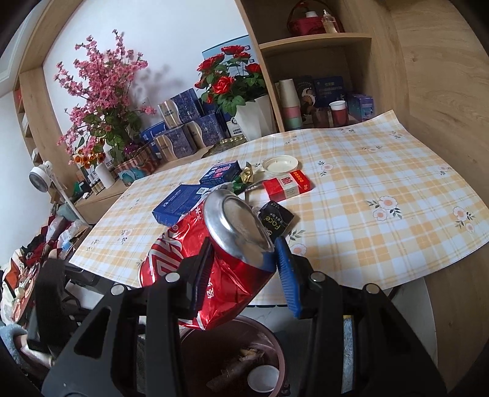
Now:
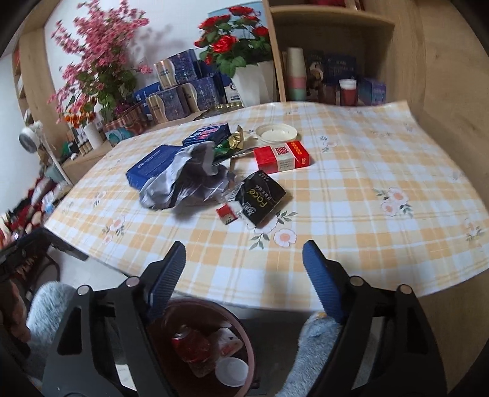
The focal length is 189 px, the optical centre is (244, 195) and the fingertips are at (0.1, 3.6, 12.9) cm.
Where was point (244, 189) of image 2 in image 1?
[261, 217]
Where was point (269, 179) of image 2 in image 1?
[280, 207]
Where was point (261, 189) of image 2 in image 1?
[275, 215]
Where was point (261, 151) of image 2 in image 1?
[269, 183]
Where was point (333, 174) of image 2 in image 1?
[332, 194]
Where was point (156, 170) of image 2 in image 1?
[182, 208]
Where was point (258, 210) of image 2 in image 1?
[274, 232]
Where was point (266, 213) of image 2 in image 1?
[280, 234]
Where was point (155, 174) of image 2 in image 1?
[182, 211]
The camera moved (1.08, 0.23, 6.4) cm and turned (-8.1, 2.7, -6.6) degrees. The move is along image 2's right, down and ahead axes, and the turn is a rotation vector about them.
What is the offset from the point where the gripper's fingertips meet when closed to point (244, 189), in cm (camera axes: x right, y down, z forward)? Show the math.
In image 1: (261, 217)
Lens distortion: small
With the camera's turn undone = (261, 217) rotated by (8.1, -2.7, 6.6) degrees = (251, 191)
Disparity in x = 251 - 244 = 7 px, too small to triangulate
Depth ≈ 23.4 cm
Right of the camera = (x - centre x) * depth / focal length = (244 - 244) * 23.4 / 189 = 0.0 cm
Down from the camera = (y - centre y) * depth / focal length = (189 - 195) * 23.4 / 189 = -0.7 cm
Offset = (right, down, depth) - fingertips = (0.0, -0.7, 23.4) - (0.1, 3.6, 12.9) = (-0.1, -4.3, 10.5) cm
Would closing now pinch that exact spot? no
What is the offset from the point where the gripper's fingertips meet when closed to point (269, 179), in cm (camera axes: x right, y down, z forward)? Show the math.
In image 1: (280, 207)
Lens distortion: small
With the camera's turn undone = (280, 207) rotated by (8.1, -2.7, 6.6) degrees = (271, 184)
Disparity in y = 184 - 179 = 5 px, too small to triangulate
Depth ≈ 24.5 cm
Right of the camera = (x - centre x) * depth / focal length = (269 - 244) * 24.5 / 189 = 3.2 cm
Down from the camera = (y - centre y) * depth / focal length = (179 - 195) * 24.5 / 189 = -2.1 cm
Offset = (right, down, depth) - fingertips = (3.2, -2.1, 24.5) - (0.1, 3.6, 12.9) = (3.1, -5.7, 11.6) cm
Would closing now pinch that exact spot? no
